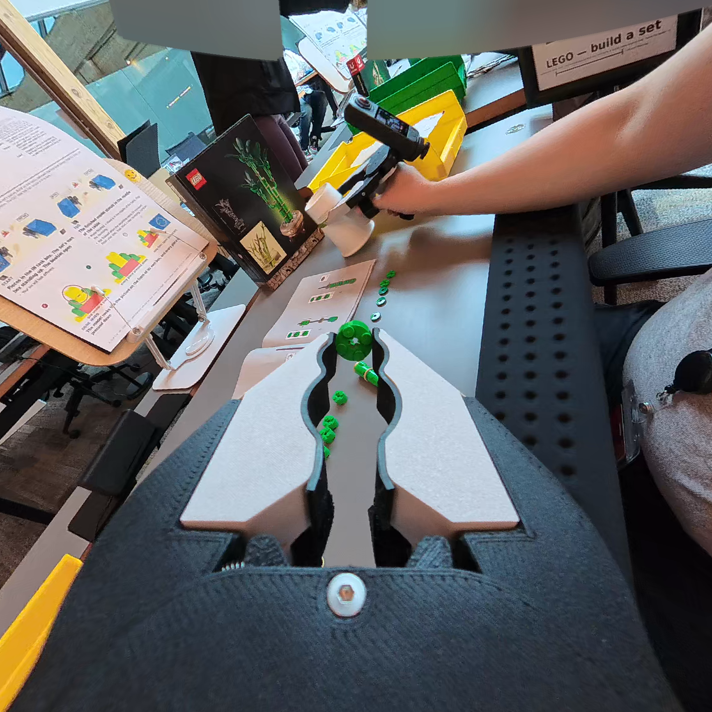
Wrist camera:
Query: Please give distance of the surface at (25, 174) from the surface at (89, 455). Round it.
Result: 91 inches
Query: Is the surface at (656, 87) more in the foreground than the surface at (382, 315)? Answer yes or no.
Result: yes
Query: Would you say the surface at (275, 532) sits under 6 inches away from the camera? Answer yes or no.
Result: yes
